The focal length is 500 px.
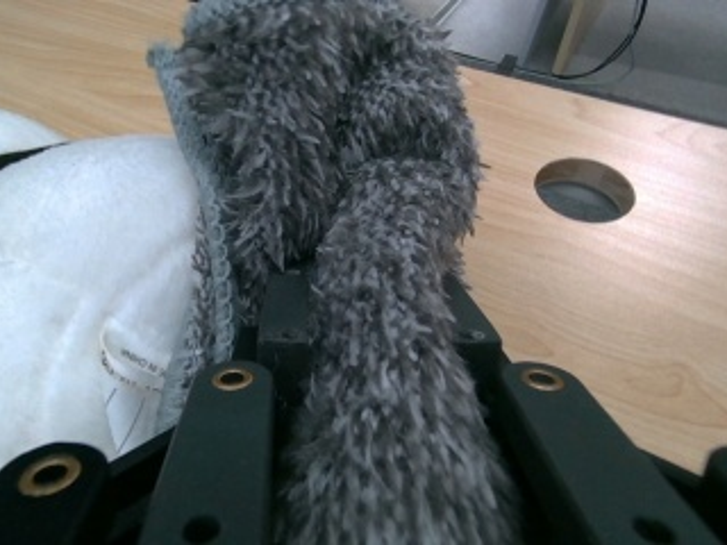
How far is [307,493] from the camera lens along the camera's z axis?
6.2 centimetres

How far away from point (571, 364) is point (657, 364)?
3.4cm

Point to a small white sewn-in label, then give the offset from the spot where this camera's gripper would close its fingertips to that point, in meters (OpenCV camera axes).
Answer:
(135, 375), offset (-0.040, 0.012, -0.027)

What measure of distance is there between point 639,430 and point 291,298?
0.559 ft

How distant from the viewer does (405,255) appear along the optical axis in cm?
8.5

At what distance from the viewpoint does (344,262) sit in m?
0.086

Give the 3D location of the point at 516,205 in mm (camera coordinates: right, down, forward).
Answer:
(80, -36, 269)

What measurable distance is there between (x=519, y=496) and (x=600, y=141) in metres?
0.281

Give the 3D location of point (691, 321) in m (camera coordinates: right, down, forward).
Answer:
(0.141, 0.021, 0.227)

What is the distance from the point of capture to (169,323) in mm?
91

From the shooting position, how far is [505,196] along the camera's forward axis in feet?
0.897

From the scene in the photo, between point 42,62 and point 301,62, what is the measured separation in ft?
1.270

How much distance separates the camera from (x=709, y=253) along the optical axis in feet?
0.817

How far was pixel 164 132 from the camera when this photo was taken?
12.33 inches

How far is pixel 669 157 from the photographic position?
0.952ft

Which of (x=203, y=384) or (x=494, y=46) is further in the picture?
(x=494, y=46)

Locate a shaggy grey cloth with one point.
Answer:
[371, 341]

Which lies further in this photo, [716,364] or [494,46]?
[494,46]

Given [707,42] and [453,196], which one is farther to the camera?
[707,42]
